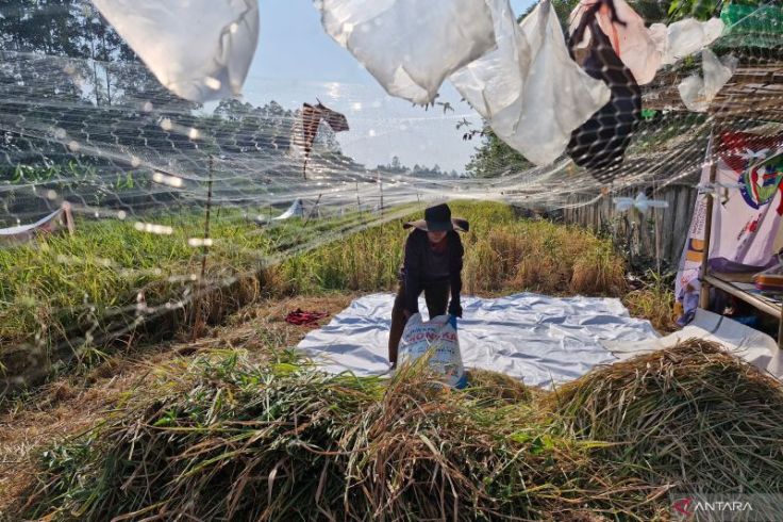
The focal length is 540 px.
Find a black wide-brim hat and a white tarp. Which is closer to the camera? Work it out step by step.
Black wide-brim hat: pixel (439, 221), depth ~ 337.6 cm
White tarp: pixel (489, 335), depth ~ 461.4 cm
Depths: 337.6 < 461.4
Answer: black wide-brim hat
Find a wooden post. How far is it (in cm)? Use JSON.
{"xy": [202, 257], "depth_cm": 466.9}
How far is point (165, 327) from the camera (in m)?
4.573
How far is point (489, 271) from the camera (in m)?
6.398
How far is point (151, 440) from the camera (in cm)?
196.9
